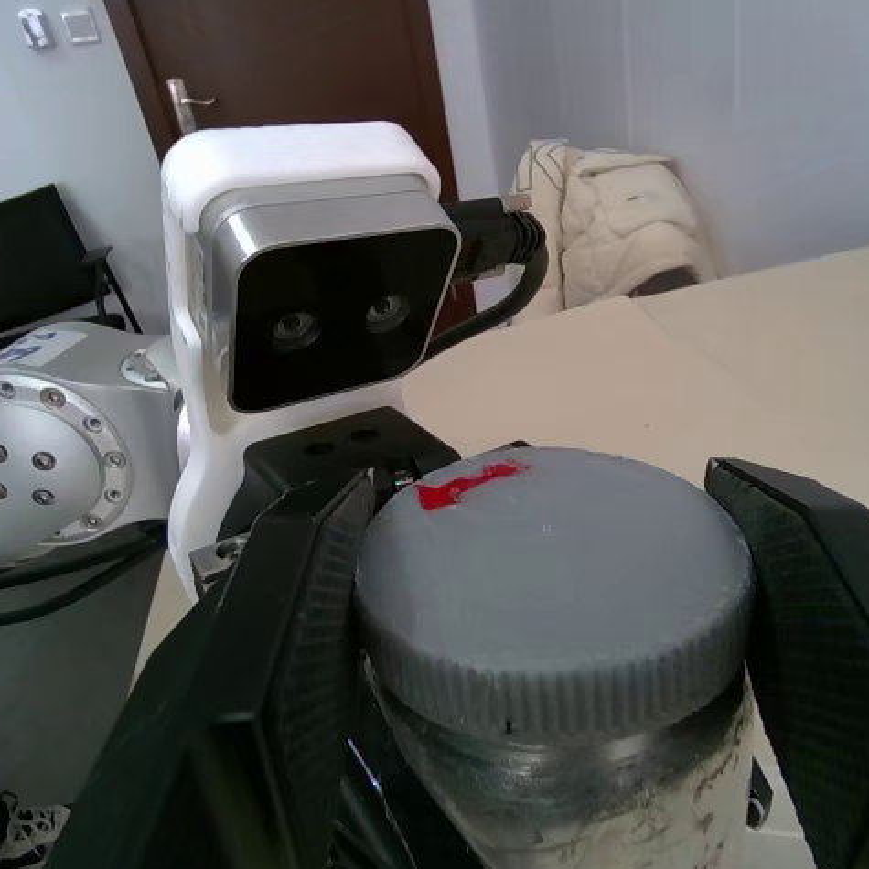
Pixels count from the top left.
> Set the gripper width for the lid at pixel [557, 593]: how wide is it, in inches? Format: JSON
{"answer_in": 1.7}
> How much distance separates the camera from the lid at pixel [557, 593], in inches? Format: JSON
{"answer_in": 3.1}
